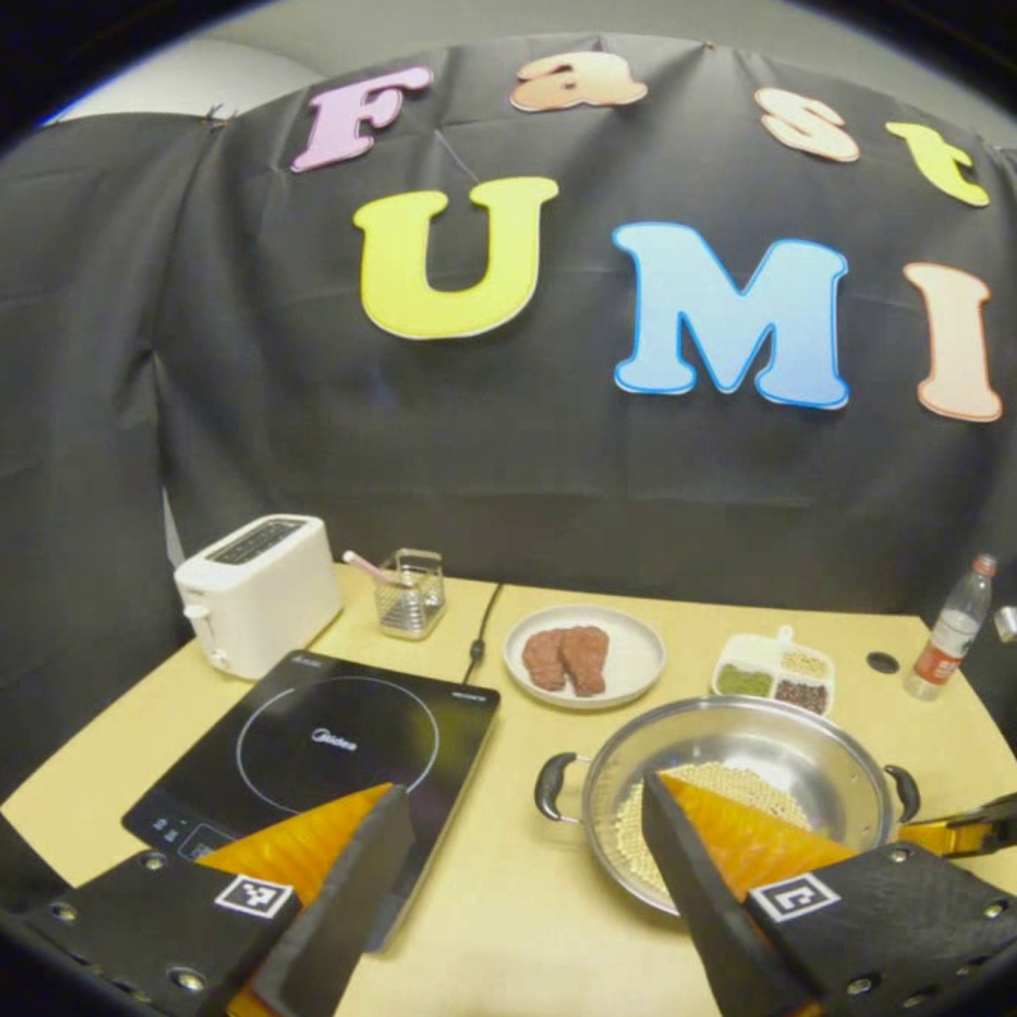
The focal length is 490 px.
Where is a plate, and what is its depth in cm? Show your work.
Pixel: (634, 651)
Edge pixels: (505, 657), (665, 657)
Size in the image = 665 - 505 = 160 px
True size ~ 21.3 cm
Depth = focal length * true size / size in the image = 490 * 21.3 / 160 = 65.2 cm
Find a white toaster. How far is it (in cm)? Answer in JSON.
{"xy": [257, 582], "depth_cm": 54.8}
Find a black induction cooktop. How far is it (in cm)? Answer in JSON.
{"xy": [338, 727], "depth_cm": 43.9}
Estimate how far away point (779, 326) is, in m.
0.606
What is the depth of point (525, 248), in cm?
61.8
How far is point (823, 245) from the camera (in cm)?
51.8
